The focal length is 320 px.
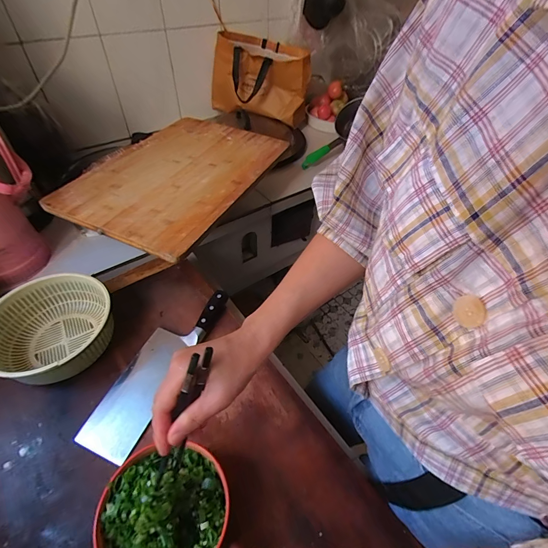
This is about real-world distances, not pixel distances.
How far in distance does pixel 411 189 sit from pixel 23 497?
0.59m

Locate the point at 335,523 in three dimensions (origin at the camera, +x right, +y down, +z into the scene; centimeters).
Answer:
(8.0, 32.8, 41.7)

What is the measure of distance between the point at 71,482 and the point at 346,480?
0.38 meters

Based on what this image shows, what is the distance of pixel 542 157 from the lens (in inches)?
5.77

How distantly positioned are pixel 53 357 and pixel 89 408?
0.412 ft

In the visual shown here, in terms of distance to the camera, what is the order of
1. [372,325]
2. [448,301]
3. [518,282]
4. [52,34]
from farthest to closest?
1. [52,34]
2. [372,325]
3. [448,301]
4. [518,282]

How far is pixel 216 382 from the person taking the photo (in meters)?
0.30

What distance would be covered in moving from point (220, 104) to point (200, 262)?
693 mm

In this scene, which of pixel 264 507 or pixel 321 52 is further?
pixel 321 52

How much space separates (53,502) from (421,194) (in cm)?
56.8

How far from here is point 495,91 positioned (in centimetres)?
16.8

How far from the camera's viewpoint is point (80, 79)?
3.376ft

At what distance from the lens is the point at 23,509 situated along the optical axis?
1.360ft

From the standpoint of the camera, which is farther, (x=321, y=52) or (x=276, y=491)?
(x=321, y=52)

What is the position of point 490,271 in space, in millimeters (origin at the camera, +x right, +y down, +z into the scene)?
(126, -2, 185)

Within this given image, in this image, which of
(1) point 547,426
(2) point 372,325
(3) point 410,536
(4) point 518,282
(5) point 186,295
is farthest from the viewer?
(5) point 186,295

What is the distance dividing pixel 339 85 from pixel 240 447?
52.05 inches

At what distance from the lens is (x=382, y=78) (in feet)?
0.92

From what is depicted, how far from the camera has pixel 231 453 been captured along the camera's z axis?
18.39 inches

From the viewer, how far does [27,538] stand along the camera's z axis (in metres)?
0.40

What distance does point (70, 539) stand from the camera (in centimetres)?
39.7

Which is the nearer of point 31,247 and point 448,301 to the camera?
point 448,301

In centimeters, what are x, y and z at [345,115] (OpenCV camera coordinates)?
(25.5, -56.9, 113.8)
